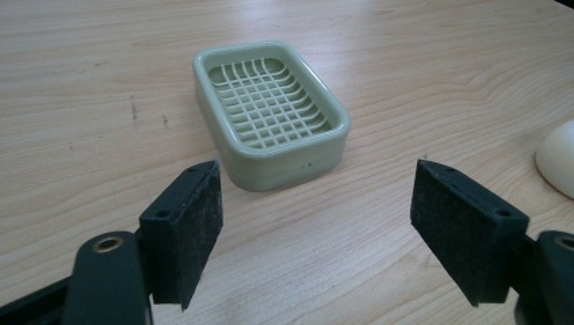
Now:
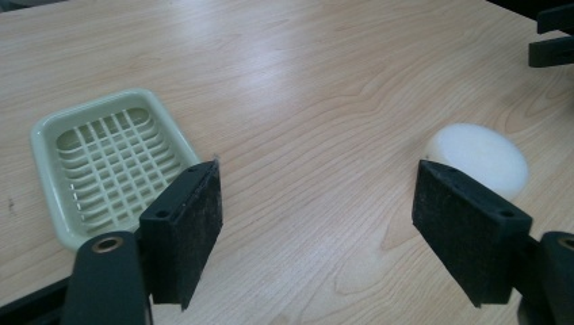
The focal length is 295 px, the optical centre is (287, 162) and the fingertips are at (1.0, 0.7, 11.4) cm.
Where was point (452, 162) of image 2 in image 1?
out of view
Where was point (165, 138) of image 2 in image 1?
[302, 88]
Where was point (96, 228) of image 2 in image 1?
[252, 146]
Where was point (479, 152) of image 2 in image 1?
out of view
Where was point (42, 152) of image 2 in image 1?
[205, 79]
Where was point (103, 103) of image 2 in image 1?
[249, 48]
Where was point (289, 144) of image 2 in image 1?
[404, 115]
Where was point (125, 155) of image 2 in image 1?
[265, 95]
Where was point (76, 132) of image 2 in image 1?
[222, 69]
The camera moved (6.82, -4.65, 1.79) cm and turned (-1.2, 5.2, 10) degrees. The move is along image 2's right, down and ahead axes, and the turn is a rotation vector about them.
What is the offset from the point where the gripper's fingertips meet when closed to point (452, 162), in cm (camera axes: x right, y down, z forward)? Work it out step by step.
In image 1: out of view, so can't triangulate
Estimated depth ≈ 19.6 cm
Right of the camera = (x − centre x) × depth ÷ focal length = (452 − 287) × 19.6 ÷ 295 = 11.0 cm
Down from the camera = (y − centre y) × depth ÷ focal length = (162 − 162) × 19.6 ÷ 295 = 0.0 cm
Offset = (right, down, depth) − fingertips = (11.0, 0.0, 19.6) − (1.0, 0.7, 11.4) = (10.0, -0.7, 8.2) cm
If I closed now, would that point be between the fingertips? no
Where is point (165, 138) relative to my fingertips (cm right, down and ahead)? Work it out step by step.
In image 1: (302, 88)
Lens distortion: small
Without the rotation = (302, 88) rotated by (1.2, -5.2, -10) degrees = (262, 82)
Shift in x = 262 − 165 = 97 px
Pixels from centre = 262 − 287 = -25 px
Depth = (focal length × move right − pixels from centre × move ahead) ÷ shift = (295 × 6.82 − (-25) × 1.79) ÷ 97 = (2011.9 − (-44.75)) ÷ 97 = 2056.65 ÷ 97 = 21.2 cm
Right of the camera = (x − centre x) × depth ÷ focal length = (165 − 287) × 21.2 ÷ 295 = -8.8 cm
Down from the camera = (y − centre y) × depth ÷ focal length = (138 − 162) × 21.2 ÷ 295 = -1.7 cm
Offset = (right, down, depth) − fingertips = (-8.8, -1.7, 21.2) − (1.0, 0.7, 11.4) = (-9.8, -2.4, 9.8) cm
If I closed now, would that point be between the fingertips? no
